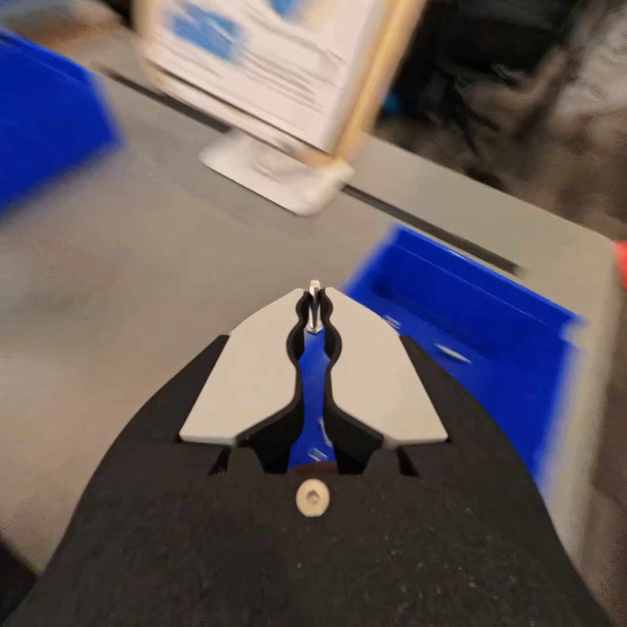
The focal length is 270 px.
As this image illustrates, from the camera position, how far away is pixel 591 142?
5.944ft

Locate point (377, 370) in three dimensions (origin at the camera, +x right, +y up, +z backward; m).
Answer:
(0.019, -0.017, -0.081)

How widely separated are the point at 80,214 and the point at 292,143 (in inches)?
13.85

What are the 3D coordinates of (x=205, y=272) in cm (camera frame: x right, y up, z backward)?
(-15.4, 6.0, -38.5)

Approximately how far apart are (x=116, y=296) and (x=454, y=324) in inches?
17.83

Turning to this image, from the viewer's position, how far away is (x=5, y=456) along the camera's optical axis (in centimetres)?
27.6

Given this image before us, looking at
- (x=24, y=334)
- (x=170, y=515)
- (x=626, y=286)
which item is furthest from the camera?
(x=626, y=286)

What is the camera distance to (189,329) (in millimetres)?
346

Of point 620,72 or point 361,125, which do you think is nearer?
point 361,125

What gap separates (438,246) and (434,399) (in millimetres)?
266

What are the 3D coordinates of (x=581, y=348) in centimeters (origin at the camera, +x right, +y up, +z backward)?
(36.7, -4.8, -36.5)

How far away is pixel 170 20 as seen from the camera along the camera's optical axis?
1.096 ft

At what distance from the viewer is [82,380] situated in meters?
0.312

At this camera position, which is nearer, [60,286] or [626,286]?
[60,286]

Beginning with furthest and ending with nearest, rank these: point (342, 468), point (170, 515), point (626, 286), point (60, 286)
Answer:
point (626, 286) → point (60, 286) → point (342, 468) → point (170, 515)

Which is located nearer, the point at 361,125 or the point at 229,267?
the point at 361,125

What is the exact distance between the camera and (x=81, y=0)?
2.264ft

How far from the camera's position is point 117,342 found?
0.333 metres

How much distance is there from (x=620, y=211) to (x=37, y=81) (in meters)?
2.500

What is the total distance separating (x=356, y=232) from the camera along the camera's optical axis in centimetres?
43.4

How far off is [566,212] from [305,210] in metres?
1.832

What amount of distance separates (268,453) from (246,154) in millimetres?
553

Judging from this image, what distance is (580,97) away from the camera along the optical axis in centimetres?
149.6
